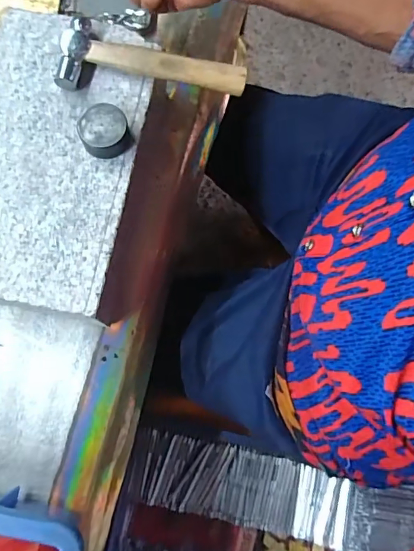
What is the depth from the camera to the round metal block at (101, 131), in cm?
34.3
